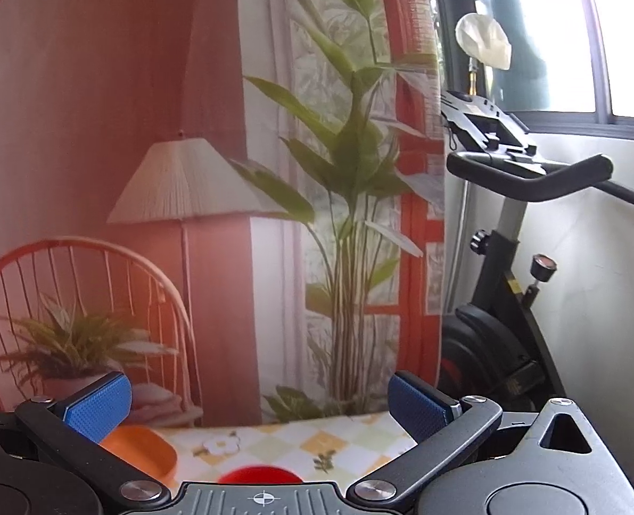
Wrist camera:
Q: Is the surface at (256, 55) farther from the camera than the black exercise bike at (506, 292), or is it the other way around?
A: the black exercise bike at (506, 292)
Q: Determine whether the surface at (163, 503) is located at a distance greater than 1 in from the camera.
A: yes
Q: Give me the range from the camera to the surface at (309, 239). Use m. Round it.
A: 0.69 m
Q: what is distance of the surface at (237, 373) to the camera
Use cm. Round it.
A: 71 cm
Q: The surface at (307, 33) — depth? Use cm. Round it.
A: 61 cm
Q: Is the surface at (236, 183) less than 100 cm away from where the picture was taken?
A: yes
